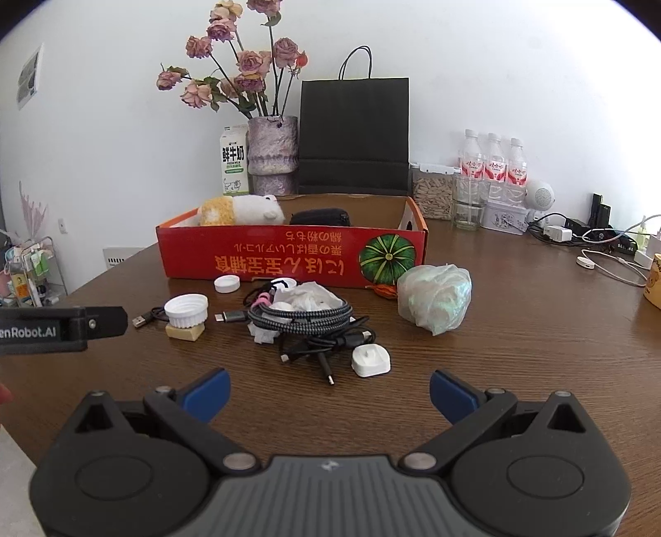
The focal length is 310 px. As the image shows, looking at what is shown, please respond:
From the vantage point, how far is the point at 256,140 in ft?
2.16

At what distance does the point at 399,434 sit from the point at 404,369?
0.06 metres

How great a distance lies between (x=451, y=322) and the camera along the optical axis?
9.44 inches

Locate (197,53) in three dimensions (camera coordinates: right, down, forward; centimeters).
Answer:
(-31.7, -57.8, 50.1)

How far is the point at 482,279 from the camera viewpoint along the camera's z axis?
0.37m

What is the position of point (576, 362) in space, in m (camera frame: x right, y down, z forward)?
(0.225, 0.058, 0.211)

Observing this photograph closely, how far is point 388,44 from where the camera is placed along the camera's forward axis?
1.878ft

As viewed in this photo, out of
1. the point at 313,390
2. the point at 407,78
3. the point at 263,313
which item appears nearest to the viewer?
the point at 313,390

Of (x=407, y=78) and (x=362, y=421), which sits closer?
(x=362, y=421)

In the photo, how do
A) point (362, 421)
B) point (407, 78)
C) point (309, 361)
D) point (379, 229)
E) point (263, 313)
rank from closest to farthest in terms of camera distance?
point (362, 421)
point (309, 361)
point (263, 313)
point (379, 229)
point (407, 78)

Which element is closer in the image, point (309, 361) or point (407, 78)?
point (309, 361)

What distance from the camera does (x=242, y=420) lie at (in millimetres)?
179

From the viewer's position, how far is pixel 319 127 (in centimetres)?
62.8

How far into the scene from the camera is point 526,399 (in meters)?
0.18

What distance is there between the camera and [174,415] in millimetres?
70

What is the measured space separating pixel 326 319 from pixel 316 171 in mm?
540

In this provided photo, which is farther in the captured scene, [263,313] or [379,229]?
[379,229]

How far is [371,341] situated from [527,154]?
0.73 m

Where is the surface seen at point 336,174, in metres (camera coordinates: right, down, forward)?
(0.012, -0.285, 0.665)

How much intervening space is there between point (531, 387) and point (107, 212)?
4.678ft

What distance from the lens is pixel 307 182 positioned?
2.255ft

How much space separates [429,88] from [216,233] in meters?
0.65

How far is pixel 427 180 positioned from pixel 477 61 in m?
0.38
